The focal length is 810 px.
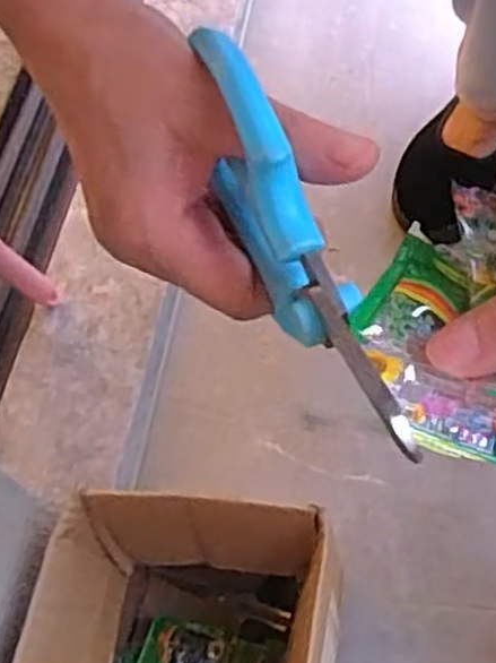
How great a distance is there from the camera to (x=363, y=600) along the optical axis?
0.554 m

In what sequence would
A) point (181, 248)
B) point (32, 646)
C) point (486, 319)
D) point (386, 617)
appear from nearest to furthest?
point (486, 319) → point (181, 248) → point (32, 646) → point (386, 617)

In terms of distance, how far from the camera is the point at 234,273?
0.877 feet

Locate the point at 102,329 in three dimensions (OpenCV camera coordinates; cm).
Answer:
(-11.1, -0.2, 66.5)

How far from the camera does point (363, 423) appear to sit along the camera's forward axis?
24.64 inches

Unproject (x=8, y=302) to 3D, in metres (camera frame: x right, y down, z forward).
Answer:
(-0.184, -0.023, 0.679)

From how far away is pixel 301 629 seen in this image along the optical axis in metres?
0.434

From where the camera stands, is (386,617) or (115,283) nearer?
(386,617)

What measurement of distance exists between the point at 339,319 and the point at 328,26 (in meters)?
0.684

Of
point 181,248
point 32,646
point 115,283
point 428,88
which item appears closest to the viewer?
point 181,248

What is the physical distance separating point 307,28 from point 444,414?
0.706 m

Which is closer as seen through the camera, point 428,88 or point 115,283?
point 115,283

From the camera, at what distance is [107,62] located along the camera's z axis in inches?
10.10

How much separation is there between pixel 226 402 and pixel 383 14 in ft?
1.491

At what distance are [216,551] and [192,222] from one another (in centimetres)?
28.6

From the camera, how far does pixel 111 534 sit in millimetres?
494

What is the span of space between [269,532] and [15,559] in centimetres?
13.9

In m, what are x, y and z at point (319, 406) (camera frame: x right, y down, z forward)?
(0.058, 0.059, 0.636)

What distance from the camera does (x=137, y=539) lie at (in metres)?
0.494

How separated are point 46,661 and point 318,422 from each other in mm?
264

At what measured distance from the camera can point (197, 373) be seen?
0.664 metres

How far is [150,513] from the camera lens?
18.67 inches
